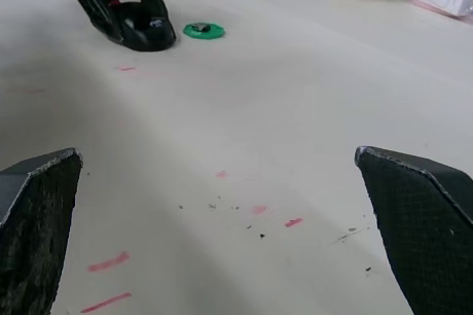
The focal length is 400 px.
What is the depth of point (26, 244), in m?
0.07
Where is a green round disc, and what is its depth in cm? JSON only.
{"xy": [195, 30], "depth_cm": 47.5}
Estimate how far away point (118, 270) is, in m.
0.19
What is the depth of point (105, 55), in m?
0.41
